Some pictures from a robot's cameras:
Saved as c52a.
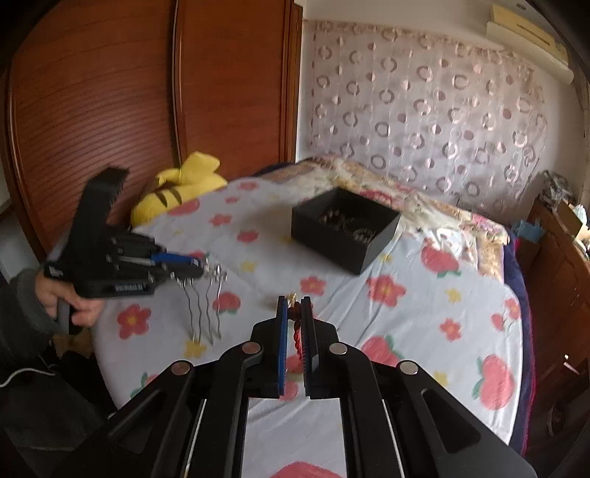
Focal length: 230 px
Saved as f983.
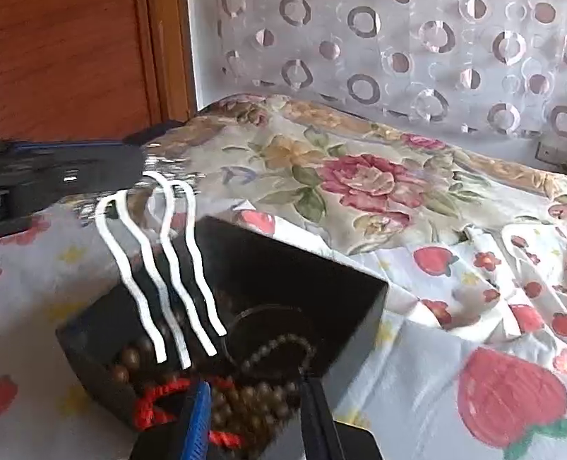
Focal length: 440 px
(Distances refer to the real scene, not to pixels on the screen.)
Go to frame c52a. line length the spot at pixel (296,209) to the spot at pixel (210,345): 22.4cm
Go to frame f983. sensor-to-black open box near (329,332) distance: 25.1cm
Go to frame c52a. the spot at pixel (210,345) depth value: 21.5cm
